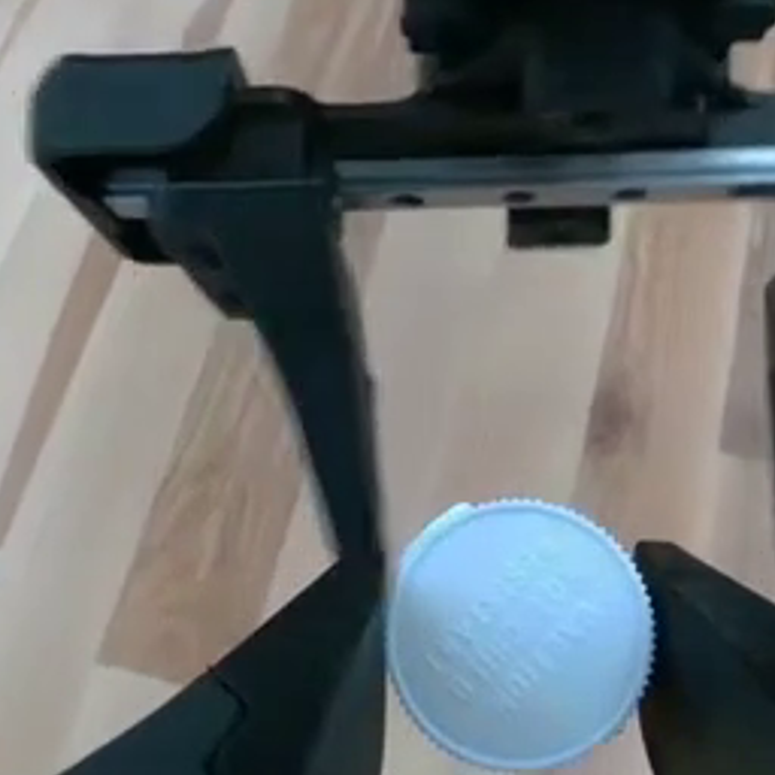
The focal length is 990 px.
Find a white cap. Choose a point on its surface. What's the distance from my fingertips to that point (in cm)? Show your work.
Where the fingertips would meet: at (508, 589), depth ≈ 10.9 cm
White cap: at (525, 628), depth ≈ 9.3 cm
Ahead = object depth − fingertip depth = 9.3 − 10.9 = -1.6 cm
Right of the fingertips ≈ 0.0 cm
Down from the fingertips ≈ 0.1 cm
Distance = √(ahead² + right² + down²) = √((-1.6)² + 0.0² + 0.1²) = 1.6 cm
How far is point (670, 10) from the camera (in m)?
0.157
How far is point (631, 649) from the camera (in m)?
0.093
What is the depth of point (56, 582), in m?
0.317
